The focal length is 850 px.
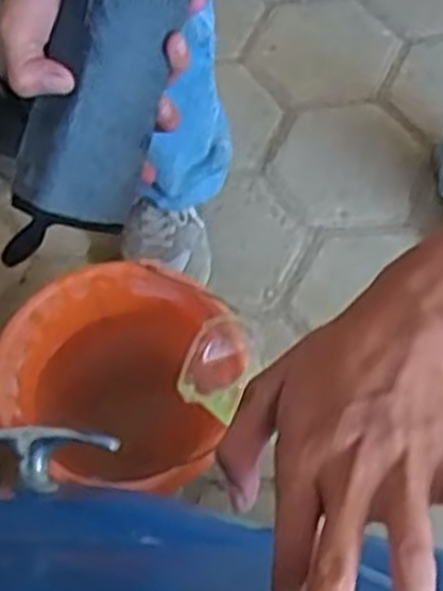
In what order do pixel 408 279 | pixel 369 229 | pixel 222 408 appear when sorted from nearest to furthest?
pixel 408 279
pixel 222 408
pixel 369 229

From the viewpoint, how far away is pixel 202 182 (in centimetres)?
99.5

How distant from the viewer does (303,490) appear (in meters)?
0.348

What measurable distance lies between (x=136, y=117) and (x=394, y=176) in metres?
0.652

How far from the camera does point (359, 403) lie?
1.168 ft

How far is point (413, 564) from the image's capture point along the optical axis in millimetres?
313

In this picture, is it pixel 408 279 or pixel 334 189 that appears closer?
pixel 408 279

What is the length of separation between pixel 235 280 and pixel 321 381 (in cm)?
66.4

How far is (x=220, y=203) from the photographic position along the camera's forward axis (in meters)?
1.080

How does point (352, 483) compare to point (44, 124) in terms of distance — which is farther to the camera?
point (44, 124)

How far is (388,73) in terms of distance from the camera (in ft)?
3.869

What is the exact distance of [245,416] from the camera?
386 millimetres

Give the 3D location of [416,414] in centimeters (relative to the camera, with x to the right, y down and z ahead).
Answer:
(8.0, 4.9, 35.2)

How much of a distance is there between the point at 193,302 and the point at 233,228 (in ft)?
0.768

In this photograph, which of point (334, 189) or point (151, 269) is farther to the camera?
point (334, 189)

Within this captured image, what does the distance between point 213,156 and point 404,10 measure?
432 millimetres

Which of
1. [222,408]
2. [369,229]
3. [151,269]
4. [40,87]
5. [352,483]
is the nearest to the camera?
[352,483]

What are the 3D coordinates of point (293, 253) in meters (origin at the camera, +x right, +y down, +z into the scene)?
(0.089, -0.052, 1.047)

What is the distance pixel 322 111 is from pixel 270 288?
28.7cm

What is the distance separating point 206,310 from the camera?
2.791 feet

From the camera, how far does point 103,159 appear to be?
0.489m

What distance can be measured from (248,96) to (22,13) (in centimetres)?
72.5

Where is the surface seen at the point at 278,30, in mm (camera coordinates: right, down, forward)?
(82, -379, 1211)
